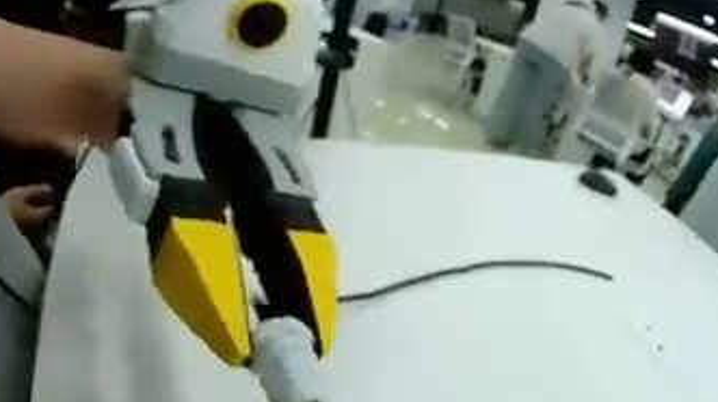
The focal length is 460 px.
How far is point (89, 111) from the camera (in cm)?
25.3
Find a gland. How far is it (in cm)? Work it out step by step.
Position in the image: (286, 364)
Endpoints: (258, 377), (316, 357)
Size in pixels = √((316 - 258)² + (377 - 357)²) = 61 px
True size ≈ 1.8 cm
Depth = focal length × true size / size in pixels = 460 × 1.8 / 61 = 13.6 cm
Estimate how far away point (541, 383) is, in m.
0.340
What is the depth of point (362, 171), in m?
0.619
